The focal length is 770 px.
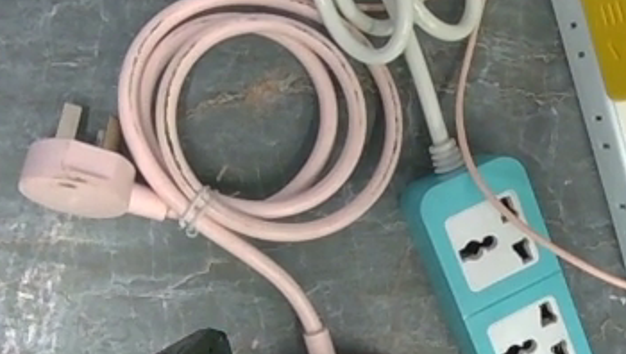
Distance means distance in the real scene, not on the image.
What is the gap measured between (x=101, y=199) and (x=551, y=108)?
19.3cm

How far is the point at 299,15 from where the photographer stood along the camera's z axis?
327 mm

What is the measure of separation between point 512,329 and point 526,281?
2.1cm

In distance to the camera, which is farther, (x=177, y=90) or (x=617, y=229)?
(x=617, y=229)

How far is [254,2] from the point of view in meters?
0.32

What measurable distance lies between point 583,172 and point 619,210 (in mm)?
25

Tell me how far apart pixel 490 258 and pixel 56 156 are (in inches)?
6.50

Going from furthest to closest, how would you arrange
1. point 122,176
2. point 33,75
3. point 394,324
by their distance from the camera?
point 394,324, point 33,75, point 122,176

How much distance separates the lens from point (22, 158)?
1.036 feet

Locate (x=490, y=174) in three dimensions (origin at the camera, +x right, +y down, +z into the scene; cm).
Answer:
(7.3, -0.1, 31.0)

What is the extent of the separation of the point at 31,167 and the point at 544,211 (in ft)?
0.69

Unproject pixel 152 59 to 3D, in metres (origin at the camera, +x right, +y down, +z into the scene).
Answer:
(-0.057, -0.043, 0.309)

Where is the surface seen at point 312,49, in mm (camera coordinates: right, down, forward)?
(1, -50, 320)

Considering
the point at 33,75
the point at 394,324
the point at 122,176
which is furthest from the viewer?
the point at 394,324

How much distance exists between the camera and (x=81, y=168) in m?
0.29

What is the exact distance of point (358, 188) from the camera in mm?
334

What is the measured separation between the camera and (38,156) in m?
0.29

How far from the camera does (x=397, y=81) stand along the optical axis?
1.097 feet

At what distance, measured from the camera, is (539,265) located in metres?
0.32

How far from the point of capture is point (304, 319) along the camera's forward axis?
0.32m

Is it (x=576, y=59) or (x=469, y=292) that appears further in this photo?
(x=576, y=59)
